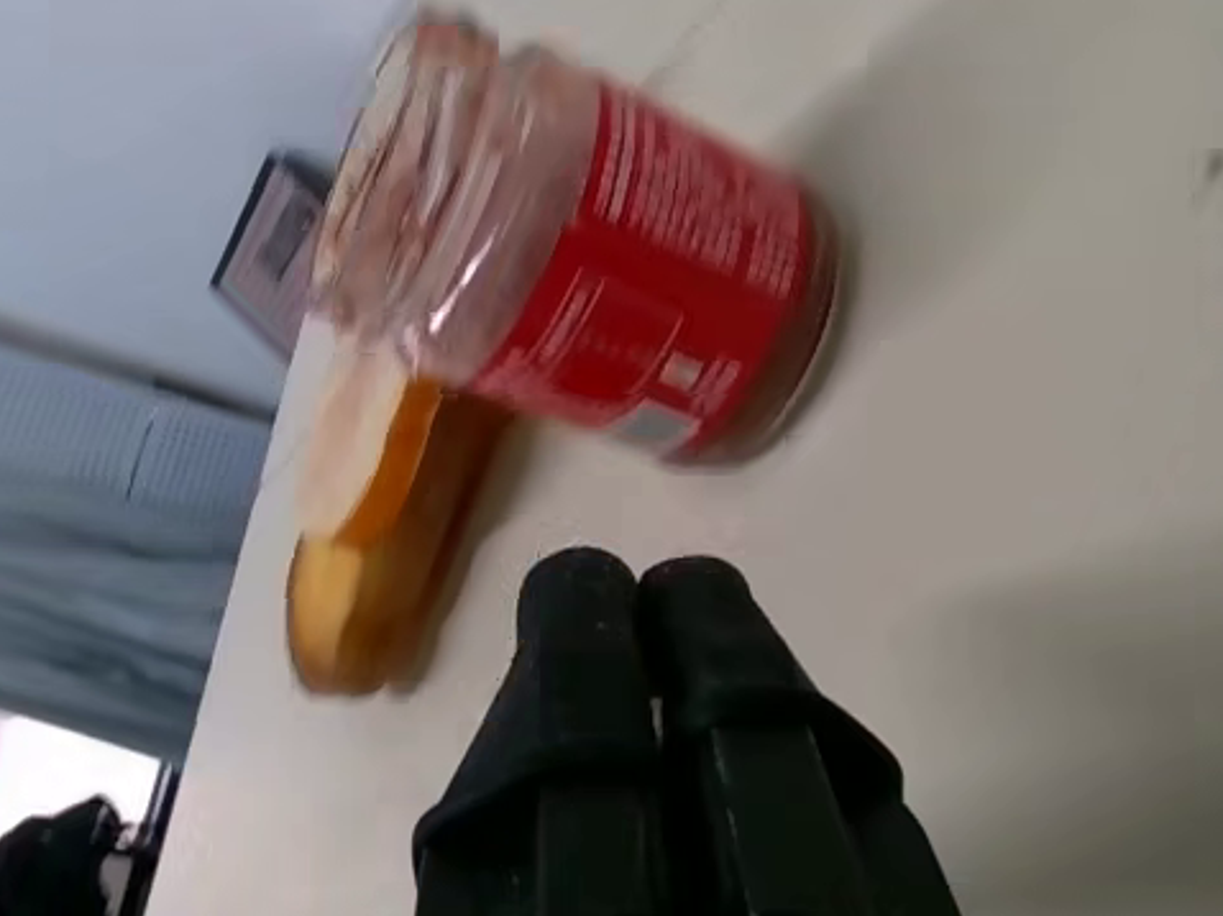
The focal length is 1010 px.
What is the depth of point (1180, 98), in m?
0.126
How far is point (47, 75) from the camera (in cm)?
96.8
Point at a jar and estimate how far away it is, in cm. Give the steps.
Pixel: (559, 249)
Edge pixels: (519, 408), (644, 97)
Size in the image = √((644 − 519)² + (408 − 97)²) = 335 px
Real size ≈ 5.7 cm
Depth = focal length × real size ÷ size in the image = 1010 × 5.7 ÷ 335 = 17.2 cm
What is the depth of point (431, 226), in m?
0.156
